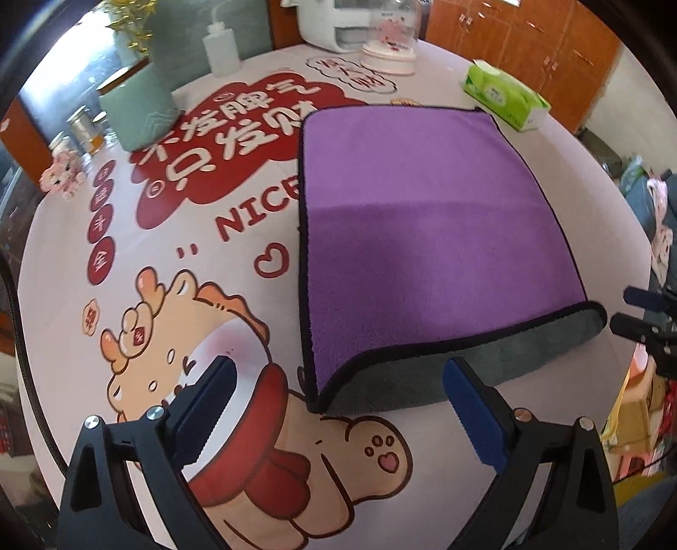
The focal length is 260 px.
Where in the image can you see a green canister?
[140,110]

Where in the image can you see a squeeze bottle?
[222, 51]

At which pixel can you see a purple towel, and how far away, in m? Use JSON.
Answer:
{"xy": [423, 220], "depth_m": 0.212}

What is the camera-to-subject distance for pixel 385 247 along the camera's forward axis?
0.663 ft

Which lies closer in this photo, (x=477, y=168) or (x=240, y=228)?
(x=240, y=228)

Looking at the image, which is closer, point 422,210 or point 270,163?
point 422,210

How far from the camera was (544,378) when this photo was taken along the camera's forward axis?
0.533 feet

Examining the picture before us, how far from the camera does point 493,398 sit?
0.252 feet

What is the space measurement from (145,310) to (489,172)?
1.247ft

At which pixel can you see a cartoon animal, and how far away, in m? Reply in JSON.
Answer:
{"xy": [191, 339], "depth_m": 0.179}

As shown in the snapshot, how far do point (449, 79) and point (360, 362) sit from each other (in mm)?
535

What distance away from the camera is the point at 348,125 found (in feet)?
0.863

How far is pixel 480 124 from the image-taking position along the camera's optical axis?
0.276 meters

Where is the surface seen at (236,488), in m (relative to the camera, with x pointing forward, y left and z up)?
(0.137, 0.073, -0.148)

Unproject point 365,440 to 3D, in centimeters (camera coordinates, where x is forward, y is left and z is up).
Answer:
(15.4, -2.0, -10.4)

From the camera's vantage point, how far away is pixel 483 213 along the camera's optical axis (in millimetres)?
217

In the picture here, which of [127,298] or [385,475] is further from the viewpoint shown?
[127,298]

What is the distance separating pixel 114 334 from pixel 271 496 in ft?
0.654

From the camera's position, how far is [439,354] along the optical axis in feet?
0.523

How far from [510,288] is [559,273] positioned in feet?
0.262

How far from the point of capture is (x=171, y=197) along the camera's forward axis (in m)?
0.234
